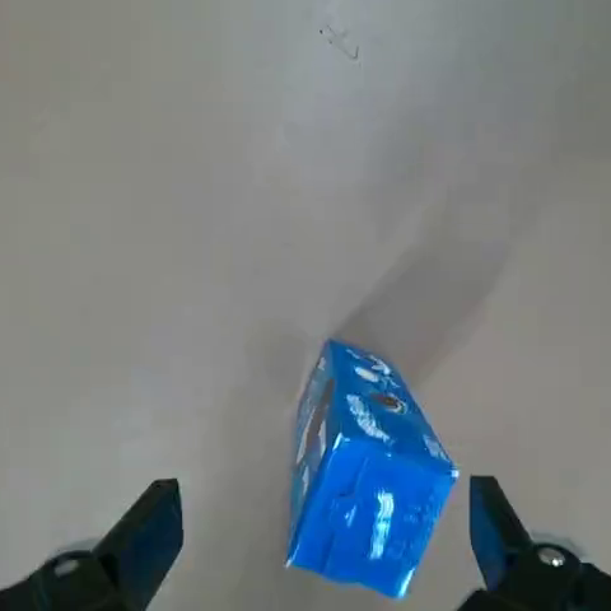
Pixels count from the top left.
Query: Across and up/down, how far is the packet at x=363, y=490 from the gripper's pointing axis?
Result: Right by 11mm, down by 22mm.
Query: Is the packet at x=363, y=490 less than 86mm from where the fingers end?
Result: Yes.
